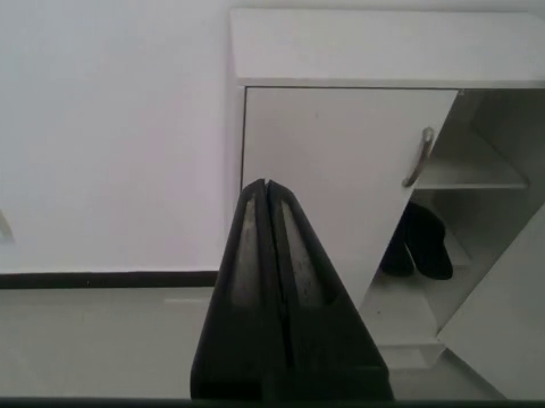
Operator: I want the depth gap: how far behind the cabinet located at (396, 45) is the point at (69, 115) (centimeters)?
Robot: 20.7 cm
Operator: Compute the depth of the point at (442, 321) in camera coordinates. In centimeters, please.
Robot: 100.6 cm
Operator: Need the closer of the point at (542, 152) and the point at (371, 50) to the camera.
Robot: The point at (371, 50)
